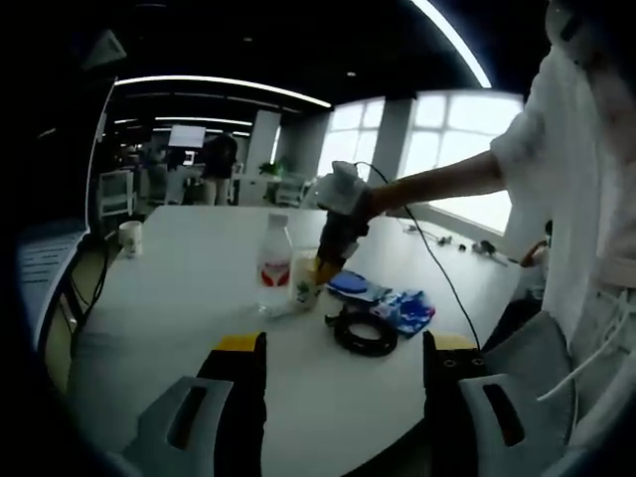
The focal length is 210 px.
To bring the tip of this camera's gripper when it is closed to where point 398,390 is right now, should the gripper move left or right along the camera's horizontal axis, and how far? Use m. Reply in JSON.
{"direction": "right", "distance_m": 0.086}

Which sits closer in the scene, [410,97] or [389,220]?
[389,220]

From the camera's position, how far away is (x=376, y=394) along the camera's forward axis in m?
0.23

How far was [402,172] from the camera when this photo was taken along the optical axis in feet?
9.68

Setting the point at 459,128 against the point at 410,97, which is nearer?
the point at 459,128

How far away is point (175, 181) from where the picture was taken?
217.1 centimetres

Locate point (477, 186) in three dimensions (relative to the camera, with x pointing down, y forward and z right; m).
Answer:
(-0.086, 0.253, 0.202)

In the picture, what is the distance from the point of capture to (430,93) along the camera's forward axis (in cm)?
235.6

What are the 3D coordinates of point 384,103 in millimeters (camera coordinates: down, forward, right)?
(-2474, 3030, 780)

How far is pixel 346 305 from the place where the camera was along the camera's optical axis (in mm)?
382

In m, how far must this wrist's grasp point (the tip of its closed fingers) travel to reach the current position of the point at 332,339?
0.22

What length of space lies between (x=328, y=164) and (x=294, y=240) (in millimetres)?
4096

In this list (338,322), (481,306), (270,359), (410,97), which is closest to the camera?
(270,359)

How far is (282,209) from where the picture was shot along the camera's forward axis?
1195 millimetres

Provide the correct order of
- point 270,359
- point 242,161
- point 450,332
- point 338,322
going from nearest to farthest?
point 270,359 < point 338,322 < point 450,332 < point 242,161

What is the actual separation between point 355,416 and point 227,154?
281.8cm

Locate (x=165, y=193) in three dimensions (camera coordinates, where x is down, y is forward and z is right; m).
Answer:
(-0.700, 2.052, -2.344)

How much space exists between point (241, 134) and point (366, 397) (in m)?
6.61

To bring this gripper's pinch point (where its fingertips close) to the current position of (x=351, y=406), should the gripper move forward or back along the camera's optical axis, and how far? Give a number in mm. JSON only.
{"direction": "forward", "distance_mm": 78}

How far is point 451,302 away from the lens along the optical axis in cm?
51.1

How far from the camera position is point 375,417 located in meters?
0.19

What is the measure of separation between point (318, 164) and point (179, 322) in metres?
4.90

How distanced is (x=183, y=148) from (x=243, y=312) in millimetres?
3406

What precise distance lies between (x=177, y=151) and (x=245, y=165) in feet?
10.18

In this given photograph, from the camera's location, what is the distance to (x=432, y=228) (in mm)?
1777

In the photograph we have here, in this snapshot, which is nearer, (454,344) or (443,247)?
(454,344)

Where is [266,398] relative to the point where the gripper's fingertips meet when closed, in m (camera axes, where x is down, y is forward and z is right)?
(0.130, 0.065, -0.083)
